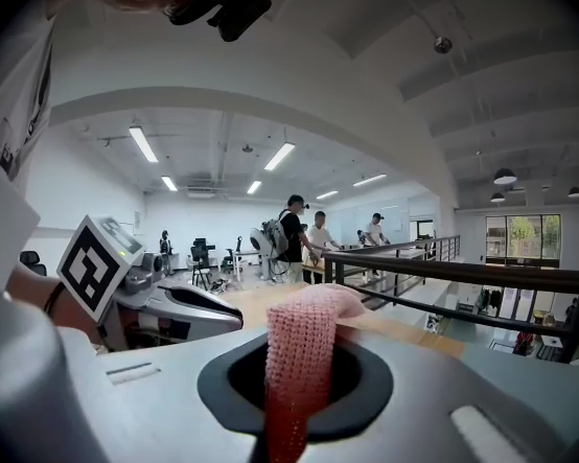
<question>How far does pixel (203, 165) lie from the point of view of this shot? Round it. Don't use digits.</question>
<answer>Fourteen feet.</answer>
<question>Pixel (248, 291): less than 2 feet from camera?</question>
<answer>No.</answer>
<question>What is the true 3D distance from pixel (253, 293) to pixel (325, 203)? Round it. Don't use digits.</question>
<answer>Twenty feet.</answer>
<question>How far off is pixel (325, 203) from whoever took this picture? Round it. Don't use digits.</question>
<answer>Twenty-two feet.</answer>
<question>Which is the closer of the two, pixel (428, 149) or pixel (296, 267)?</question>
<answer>Pixel (296, 267).</answer>
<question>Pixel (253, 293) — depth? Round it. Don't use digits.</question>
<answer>Four feet.</answer>
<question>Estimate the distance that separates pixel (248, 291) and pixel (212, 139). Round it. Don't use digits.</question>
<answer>Twelve feet.</answer>
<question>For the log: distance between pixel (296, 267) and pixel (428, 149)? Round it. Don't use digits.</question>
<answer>Thirteen feet.</answer>
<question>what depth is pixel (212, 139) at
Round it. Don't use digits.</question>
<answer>Ten feet.</answer>
